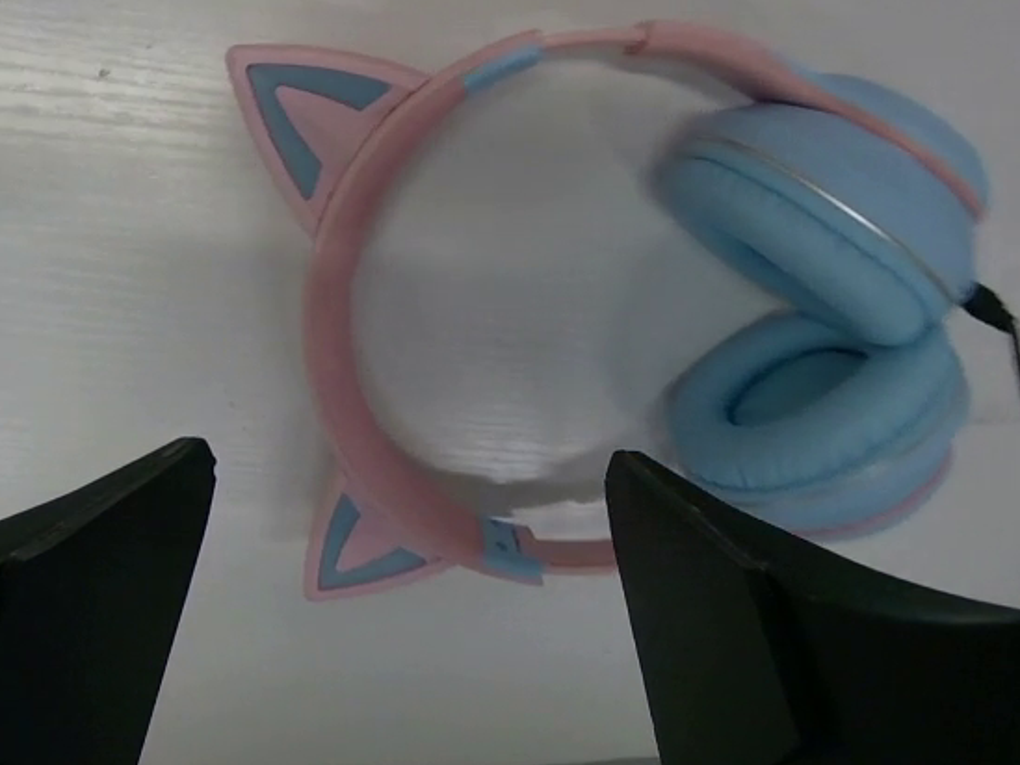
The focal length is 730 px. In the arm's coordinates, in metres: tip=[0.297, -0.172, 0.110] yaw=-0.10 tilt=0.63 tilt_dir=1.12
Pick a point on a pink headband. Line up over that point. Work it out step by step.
Pink headband: at (337, 121)
Spot straight below the gripper: (351, 353)
Gap right in the image ~ -0.004 m
Gap up in the image ~ 0.069 m
Image right, in the arm's axes = (cos(yaw), sin(yaw)) = (cos(-0.10), sin(-0.10)) = (0.995, -0.100)
Image up, in the arm's axes = (-sin(yaw), cos(yaw)) = (0.100, 0.995)
Move = gap right * image right + gap up * image up = -0.004 * (0.995, -0.100) + 0.069 * (0.100, 0.995) = (0.003, 0.069) m
New position = tip + move = (0.297, -0.172) + (0.003, 0.069) = (0.300, -0.103) m
Distance to move = sqrt(0.003**2 + 0.069**2) = 0.069 m
Lined up before the move (within 0.02 m)? 0.069 >= 0.02, so no
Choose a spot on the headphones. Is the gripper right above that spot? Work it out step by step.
Headphones: at (833, 190)
Spot straight below the gripper: (351, 353)
Gap right in the image ~ 0.119 m
Gap up in the image ~ 0.052 m
Image right, in the arm's axes = (cos(yaw), sin(yaw)) = (cos(-0.10), sin(-0.10)) = (0.995, -0.100)
Image up, in the arm's axes = (-sin(yaw), cos(yaw)) = (0.100, 0.995)
Move = gap right * image right + gap up * image up = 0.119 * (0.995, -0.100) + 0.052 * (0.100, 0.995) = (0.124, 0.040) m
New position = tip + move = (0.297, -0.172) + (0.124, 0.040) = (0.421, -0.132) m
Distance to move = sqrt(0.124**2 + 0.040**2) = 0.130 m
Lined up (within 0.02 m)? 0.130 >= 0.02, so no
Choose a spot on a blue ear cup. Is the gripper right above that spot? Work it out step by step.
Blue ear cup: at (816, 427)
Spot straight below the gripper: (351, 353)
Gap right in the image ~ 0.133 m
Gap up in the image ~ -0.017 m
Image right, in the arm's axes = (cos(yaw), sin(yaw)) = (cos(-0.10), sin(-0.10)) = (0.995, -0.100)
Image up, in the arm's axes = (-sin(yaw), cos(yaw)) = (0.100, 0.995)
Move = gap right * image right + gap up * image up = 0.133 * (0.995, -0.100) + (-0.017) * (0.100, 0.995) = (0.131, -0.030) m
New position = tip + move = (0.297, -0.172) + (0.131, -0.030) = (0.428, -0.202) m
Distance to move = sqrt(0.131**2 + (-0.030)**2) = 0.134 m
Lined up (within 0.02 m)? 0.134 >= 0.02, so no
